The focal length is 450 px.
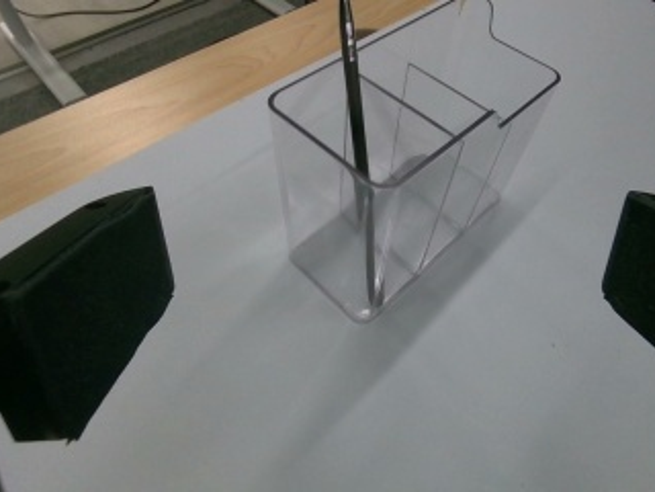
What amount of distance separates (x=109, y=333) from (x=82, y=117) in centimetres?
31.8

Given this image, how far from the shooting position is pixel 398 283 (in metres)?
0.220

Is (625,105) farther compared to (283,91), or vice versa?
(625,105)

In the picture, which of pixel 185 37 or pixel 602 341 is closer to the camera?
pixel 602 341

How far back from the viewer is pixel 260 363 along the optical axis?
0.211m

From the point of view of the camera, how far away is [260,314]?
0.226 m

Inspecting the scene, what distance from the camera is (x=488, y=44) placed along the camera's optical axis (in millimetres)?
218

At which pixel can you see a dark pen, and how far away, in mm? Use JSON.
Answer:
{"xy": [359, 144], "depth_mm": 187}

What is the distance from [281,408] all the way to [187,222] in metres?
0.119

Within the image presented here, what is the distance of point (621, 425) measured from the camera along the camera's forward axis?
193 millimetres

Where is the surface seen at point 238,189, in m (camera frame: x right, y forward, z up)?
(-0.053, 0.272, 0.034)

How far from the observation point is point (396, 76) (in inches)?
8.17

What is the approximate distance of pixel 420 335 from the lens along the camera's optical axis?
8.63 inches

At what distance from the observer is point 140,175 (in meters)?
0.278

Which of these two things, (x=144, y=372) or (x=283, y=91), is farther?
(x=144, y=372)

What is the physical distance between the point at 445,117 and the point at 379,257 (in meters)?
0.087

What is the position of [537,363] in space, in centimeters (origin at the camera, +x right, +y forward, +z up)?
(10.3, 21.0, -5.8)

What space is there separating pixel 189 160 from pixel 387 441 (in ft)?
0.660

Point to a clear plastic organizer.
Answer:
(410, 175)
